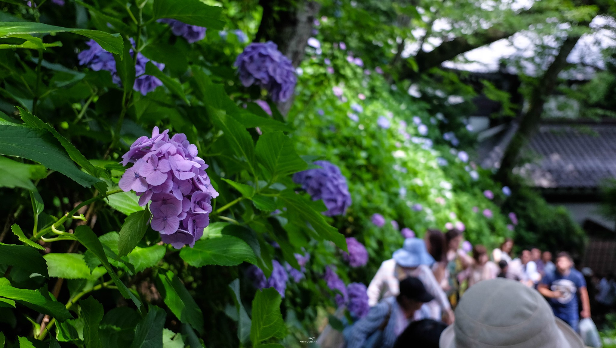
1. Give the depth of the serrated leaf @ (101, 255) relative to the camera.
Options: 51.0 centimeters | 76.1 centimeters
76.1 centimeters
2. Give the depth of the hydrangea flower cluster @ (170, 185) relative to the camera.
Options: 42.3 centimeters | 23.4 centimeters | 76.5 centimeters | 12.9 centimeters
76.5 centimeters
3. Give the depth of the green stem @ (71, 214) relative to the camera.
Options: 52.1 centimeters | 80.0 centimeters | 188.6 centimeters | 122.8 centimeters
80.0 centimeters
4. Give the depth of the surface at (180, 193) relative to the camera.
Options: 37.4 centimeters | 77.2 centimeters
77.2 centimeters
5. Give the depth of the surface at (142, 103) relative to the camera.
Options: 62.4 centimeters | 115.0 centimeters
115.0 centimeters
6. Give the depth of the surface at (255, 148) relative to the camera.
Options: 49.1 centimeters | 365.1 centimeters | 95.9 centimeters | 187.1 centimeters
95.9 centimeters
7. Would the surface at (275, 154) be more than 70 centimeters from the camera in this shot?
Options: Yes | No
Yes
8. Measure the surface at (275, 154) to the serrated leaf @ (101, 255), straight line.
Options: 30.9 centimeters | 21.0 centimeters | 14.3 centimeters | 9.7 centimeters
30.9 centimeters
